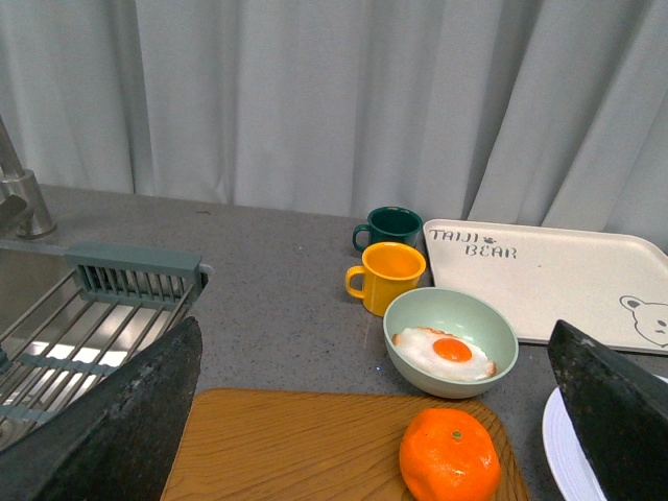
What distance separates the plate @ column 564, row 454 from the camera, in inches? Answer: Estimated at 13.6 in.
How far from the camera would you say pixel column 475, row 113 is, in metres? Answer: The camera is 0.592 m from pixel column 475, row 113.
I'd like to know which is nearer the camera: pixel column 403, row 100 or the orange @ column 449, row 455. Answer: Pretty sure it's the orange @ column 449, row 455.
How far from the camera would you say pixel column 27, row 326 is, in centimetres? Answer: Around 56.5 cm.
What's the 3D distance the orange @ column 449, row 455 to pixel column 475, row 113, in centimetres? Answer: That's roughly 47.1 cm.
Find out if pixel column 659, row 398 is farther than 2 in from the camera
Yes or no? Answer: yes
